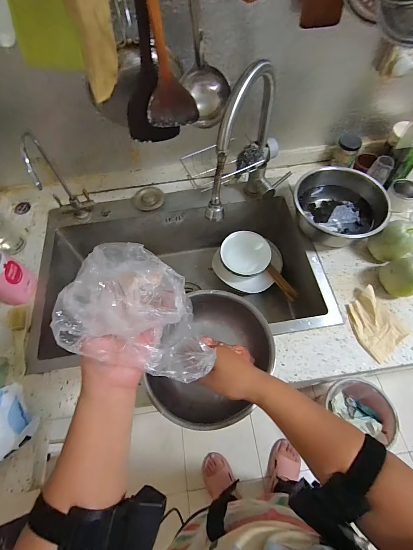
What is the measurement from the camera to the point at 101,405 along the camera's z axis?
278 mm

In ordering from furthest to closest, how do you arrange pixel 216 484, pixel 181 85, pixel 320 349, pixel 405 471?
pixel 216 484 → pixel 320 349 → pixel 181 85 → pixel 405 471

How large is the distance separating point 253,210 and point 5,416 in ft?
2.425

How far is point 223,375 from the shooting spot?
364mm

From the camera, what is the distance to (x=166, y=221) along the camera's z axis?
792mm

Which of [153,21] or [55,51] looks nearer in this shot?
[153,21]

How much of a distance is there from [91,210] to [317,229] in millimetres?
583

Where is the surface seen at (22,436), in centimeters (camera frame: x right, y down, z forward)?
(-31.2, 27.4, 47.1)

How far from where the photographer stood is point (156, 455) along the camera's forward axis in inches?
45.07

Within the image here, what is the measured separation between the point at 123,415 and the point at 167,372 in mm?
60

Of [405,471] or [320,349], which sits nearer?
[405,471]

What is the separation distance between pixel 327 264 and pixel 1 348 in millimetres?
736

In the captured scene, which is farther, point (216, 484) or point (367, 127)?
point (216, 484)

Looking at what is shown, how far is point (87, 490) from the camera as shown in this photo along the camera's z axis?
0.256 m

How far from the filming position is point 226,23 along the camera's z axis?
0.536 metres

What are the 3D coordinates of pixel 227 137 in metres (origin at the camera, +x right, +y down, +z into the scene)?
(0.035, -0.228, 0.461)

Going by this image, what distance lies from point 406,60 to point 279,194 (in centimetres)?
37.1

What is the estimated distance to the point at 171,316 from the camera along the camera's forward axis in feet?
0.920

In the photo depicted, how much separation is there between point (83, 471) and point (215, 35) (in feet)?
2.361

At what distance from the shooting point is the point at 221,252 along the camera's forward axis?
2.533 feet

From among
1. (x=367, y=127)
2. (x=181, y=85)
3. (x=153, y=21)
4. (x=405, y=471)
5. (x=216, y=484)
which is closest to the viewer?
(x=405, y=471)

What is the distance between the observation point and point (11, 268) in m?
0.581

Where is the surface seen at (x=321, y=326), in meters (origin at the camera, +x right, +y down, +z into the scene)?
(0.243, 0.109, 0.586)
